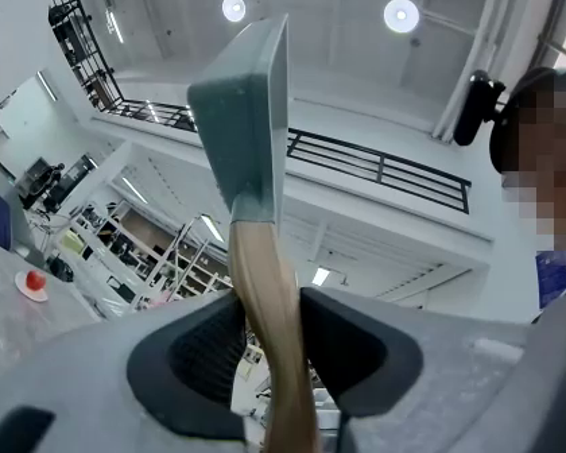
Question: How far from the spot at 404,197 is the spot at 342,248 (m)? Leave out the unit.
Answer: 1.42

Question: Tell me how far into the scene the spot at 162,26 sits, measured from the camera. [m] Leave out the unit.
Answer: 3.05

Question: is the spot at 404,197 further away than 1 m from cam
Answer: yes

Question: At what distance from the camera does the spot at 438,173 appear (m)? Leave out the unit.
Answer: 2.53

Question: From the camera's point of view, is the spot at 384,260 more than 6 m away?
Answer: no

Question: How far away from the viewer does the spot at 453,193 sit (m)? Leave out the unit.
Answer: 2.38

